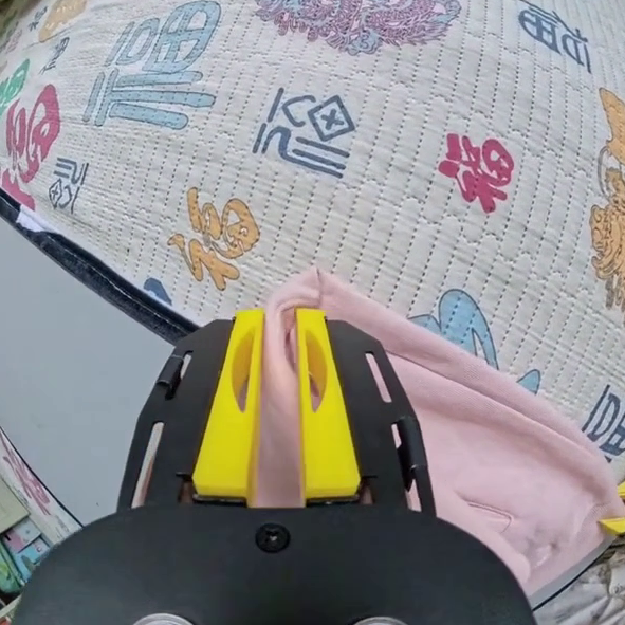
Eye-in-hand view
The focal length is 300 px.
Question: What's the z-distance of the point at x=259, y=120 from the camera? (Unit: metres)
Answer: Close to 0.227m.

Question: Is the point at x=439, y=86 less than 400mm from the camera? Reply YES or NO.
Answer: YES.

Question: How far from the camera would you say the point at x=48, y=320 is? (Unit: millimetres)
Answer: It's roughly 301mm from the lens.

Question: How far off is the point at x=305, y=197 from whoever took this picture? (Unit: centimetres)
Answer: I'd say 23.1cm.

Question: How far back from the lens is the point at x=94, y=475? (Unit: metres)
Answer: 0.326m.

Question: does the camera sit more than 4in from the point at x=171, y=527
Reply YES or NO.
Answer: NO.

